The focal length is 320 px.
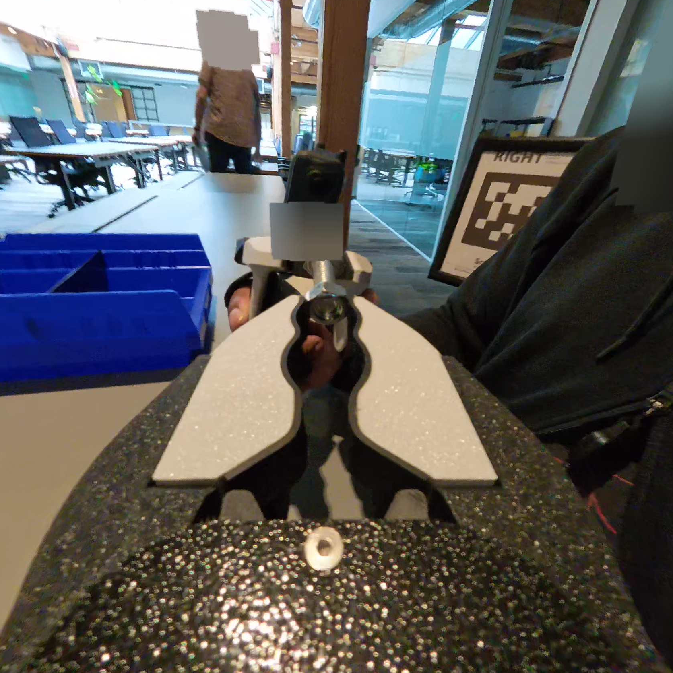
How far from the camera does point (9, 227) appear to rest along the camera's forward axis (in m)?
2.83

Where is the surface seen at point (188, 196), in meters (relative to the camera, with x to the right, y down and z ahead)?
(-0.663, -0.625, 1.414)

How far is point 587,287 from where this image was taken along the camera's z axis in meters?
0.25

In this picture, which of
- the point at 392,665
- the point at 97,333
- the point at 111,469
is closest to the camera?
the point at 392,665

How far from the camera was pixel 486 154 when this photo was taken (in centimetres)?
68.1

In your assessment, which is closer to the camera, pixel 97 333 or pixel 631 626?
pixel 631 626

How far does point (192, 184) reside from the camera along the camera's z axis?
5.932ft

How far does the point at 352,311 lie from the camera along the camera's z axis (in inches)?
4.78

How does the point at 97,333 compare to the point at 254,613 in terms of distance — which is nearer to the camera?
the point at 254,613

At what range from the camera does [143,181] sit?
14.257 feet

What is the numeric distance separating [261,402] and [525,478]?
59 millimetres

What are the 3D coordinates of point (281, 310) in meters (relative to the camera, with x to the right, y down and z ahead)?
(-0.020, -0.009, 0.116)

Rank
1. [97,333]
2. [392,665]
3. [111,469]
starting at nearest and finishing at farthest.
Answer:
[392,665]
[111,469]
[97,333]

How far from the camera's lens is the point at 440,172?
12.715ft

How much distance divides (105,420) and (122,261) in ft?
0.90

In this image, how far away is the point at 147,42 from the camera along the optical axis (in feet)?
15.46

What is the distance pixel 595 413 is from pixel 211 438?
238mm

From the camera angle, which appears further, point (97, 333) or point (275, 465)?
point (97, 333)

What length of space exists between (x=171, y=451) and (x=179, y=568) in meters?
0.03

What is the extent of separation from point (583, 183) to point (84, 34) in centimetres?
714.7

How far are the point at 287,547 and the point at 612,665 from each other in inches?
1.73

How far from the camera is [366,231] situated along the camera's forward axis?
161.61 inches

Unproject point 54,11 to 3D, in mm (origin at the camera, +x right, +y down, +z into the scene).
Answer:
(-3924, -4513, 4288)
